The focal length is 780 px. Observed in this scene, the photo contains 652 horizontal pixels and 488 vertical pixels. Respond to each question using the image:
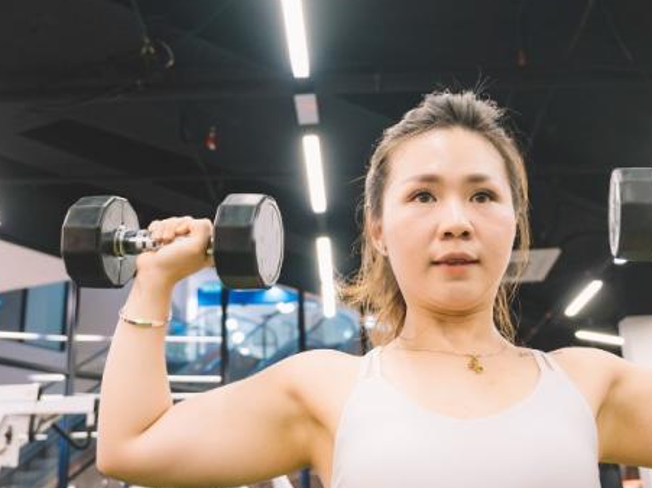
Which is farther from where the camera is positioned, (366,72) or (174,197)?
(174,197)

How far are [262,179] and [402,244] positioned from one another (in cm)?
667

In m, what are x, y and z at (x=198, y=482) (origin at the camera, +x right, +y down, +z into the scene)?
(-0.15, 0.28, 0.91)

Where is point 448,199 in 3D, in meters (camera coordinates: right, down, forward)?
(0.15, -0.05, 0.97)

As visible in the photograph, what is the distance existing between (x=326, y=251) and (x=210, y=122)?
1515mm

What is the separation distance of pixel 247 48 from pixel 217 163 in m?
1.24

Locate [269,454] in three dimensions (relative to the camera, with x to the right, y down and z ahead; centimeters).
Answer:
(-7, 26, 94)

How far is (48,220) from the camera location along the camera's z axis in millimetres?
7562

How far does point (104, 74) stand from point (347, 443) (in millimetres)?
5001

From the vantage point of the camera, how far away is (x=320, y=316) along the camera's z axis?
9.03 metres

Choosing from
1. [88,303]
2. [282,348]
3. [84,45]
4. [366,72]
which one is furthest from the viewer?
[282,348]

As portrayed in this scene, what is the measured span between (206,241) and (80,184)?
261 inches

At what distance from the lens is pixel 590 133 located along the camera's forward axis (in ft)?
24.8

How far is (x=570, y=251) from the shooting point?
820 cm

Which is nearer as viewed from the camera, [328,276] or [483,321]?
[483,321]

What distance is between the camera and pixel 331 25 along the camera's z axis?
20.7 ft

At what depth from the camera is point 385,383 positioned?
90cm

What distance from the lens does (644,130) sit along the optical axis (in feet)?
24.3

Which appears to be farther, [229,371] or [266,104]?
[229,371]

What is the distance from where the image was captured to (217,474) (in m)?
0.91

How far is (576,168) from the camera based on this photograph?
21.3ft

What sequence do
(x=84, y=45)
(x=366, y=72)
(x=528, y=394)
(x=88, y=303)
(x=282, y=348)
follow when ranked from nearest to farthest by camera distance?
1. (x=528, y=394)
2. (x=366, y=72)
3. (x=84, y=45)
4. (x=88, y=303)
5. (x=282, y=348)

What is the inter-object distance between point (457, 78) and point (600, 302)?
156 inches
